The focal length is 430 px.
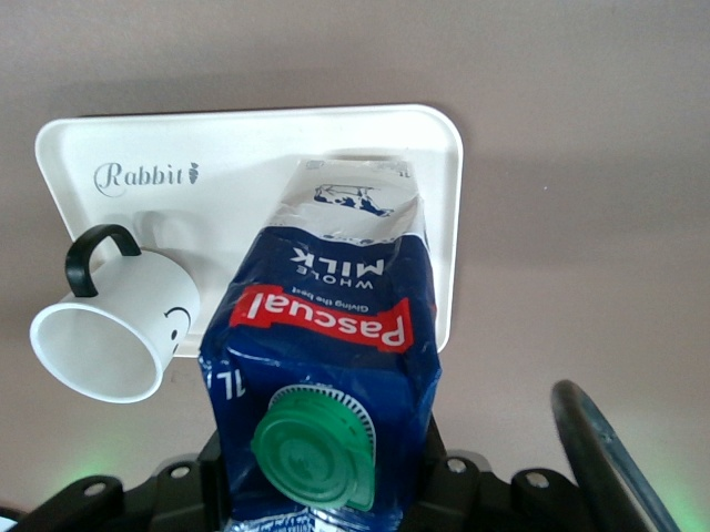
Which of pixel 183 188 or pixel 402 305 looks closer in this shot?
pixel 402 305

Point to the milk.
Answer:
(323, 367)

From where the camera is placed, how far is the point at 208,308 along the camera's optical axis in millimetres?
389

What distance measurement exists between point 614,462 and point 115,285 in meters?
0.32

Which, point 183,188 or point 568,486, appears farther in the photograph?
point 183,188

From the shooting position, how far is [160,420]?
49.1cm

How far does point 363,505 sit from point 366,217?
0.10 m

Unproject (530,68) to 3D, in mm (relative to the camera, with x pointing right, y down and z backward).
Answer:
(107, -124, -264)

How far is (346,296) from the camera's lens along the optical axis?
121 millimetres

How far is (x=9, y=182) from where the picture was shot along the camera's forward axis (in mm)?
343

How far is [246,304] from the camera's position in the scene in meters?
0.11

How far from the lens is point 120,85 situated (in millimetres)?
295

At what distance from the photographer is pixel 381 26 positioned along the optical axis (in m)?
0.26

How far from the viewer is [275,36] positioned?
26.9cm

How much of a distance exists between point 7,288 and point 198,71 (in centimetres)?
29.9

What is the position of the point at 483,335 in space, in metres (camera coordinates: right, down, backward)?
(0.111, 0.060, -0.379)

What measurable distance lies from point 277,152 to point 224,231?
8.2cm

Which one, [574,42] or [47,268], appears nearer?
[574,42]
